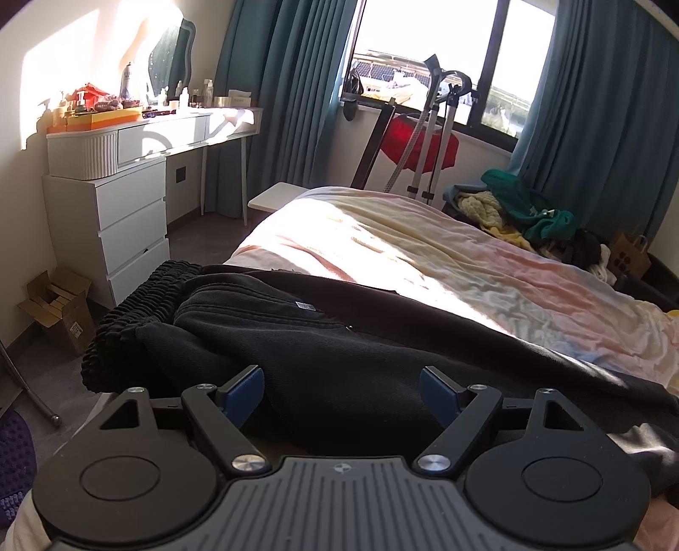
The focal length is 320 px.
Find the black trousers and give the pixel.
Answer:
(340, 339)

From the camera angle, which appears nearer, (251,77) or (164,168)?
(164,168)

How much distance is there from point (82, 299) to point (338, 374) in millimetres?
1118

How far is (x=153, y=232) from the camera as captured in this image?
1.044 m

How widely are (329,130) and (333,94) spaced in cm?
22.4

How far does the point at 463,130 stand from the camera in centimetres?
161.7

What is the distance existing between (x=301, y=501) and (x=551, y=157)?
1.967m

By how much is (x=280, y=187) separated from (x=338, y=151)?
0.564 m

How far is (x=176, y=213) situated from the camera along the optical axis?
1692 millimetres

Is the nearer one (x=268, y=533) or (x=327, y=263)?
(x=268, y=533)

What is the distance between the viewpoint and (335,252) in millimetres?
499

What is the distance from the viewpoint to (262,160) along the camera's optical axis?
1.742 metres

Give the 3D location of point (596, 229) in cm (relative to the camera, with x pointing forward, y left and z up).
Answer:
(152.0, -159.1, 42.3)

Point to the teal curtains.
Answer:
(603, 106)

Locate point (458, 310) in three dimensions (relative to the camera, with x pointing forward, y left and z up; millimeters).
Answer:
(476, -177, -24)

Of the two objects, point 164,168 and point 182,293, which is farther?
point 164,168

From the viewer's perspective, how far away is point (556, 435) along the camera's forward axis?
0.061 m

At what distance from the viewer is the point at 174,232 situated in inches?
66.95

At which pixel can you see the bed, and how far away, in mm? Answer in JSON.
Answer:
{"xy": [425, 254], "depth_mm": 591}

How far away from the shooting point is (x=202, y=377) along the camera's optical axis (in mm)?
186
